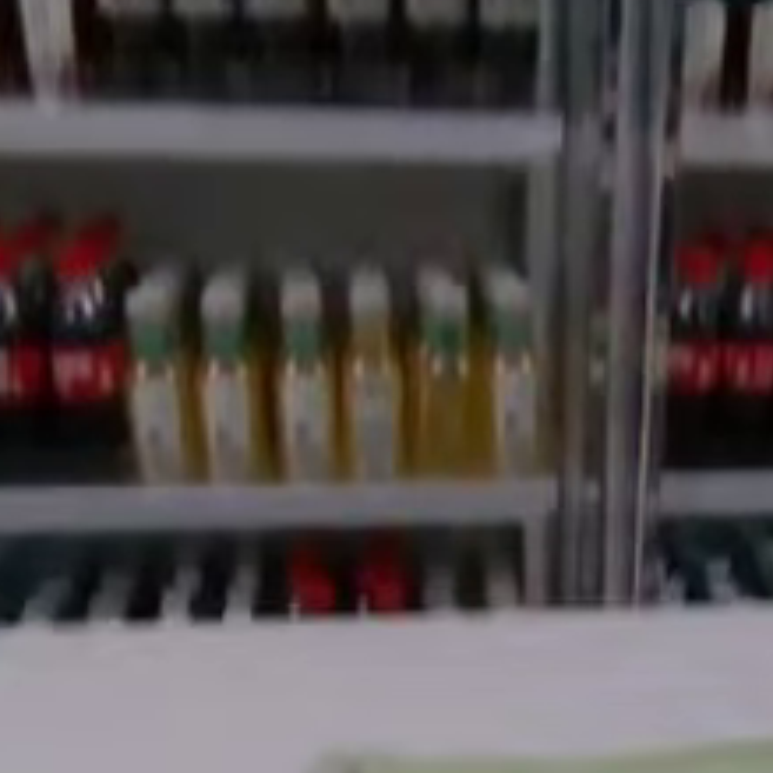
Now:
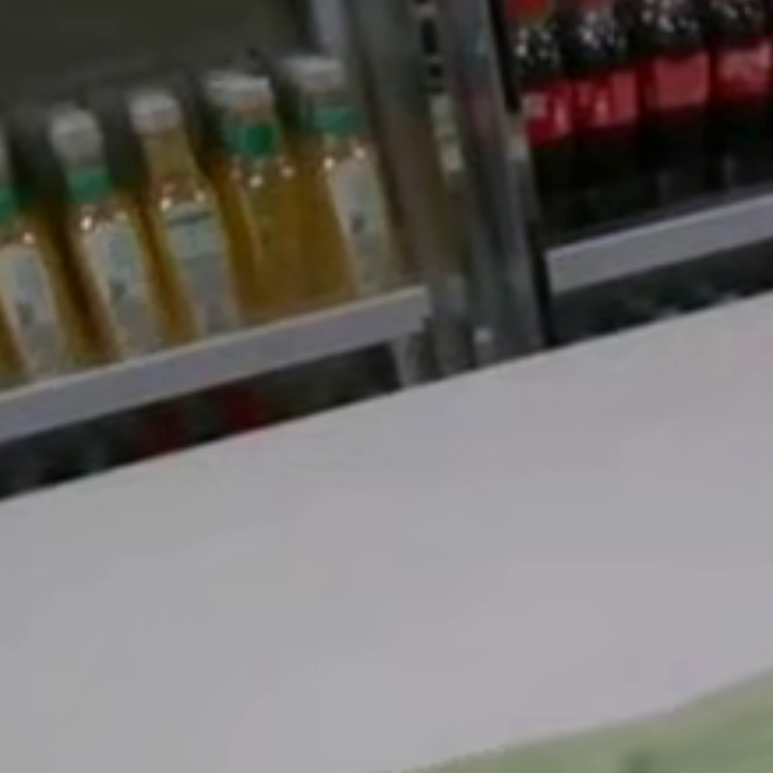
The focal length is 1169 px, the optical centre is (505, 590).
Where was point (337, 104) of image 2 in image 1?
[517, 319]
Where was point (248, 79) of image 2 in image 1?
[452, 283]
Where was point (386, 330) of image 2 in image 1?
[517, 508]
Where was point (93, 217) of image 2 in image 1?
[298, 368]
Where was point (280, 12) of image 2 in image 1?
[499, 225]
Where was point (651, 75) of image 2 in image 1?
out of view
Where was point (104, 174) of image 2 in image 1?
[315, 337]
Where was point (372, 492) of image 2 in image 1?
[419, 697]
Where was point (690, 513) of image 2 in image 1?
out of view
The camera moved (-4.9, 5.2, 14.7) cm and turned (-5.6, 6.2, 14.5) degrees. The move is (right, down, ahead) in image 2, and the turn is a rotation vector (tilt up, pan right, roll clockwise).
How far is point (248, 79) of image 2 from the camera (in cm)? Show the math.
Same point in image 1: (452, 283)
Lens distortion: small
Corrected for the turn = (452, 283) rotated by (5.6, -6.2, -14.5) degrees = (228, 194)
Disparity in y = 194 − 79 = 115 px
Pixels from centre = 194 − 590 = -396 px
Depth = (focal length × move down − pixels from centre × move ahead) ÷ disparity = (1169 × 5.2 − (-396) × 14.7) ÷ 115 = (6078.8 − (-5821.2)) ÷ 115 = 11900 ÷ 115 = 103.5 cm
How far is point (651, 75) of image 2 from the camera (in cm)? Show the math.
Same point in image 1: out of view, so can't triangulate
Estimated depth ≈ 108.6 cm
